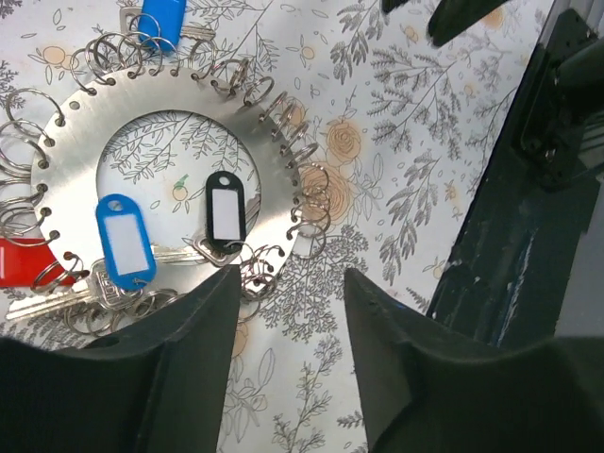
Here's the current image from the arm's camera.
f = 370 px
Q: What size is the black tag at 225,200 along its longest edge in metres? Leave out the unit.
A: 0.048
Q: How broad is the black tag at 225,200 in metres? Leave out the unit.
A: 0.021
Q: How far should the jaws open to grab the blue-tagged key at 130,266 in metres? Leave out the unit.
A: 0.021
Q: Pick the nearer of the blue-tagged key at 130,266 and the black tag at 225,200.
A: blue-tagged key
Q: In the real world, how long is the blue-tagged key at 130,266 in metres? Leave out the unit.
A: 0.050
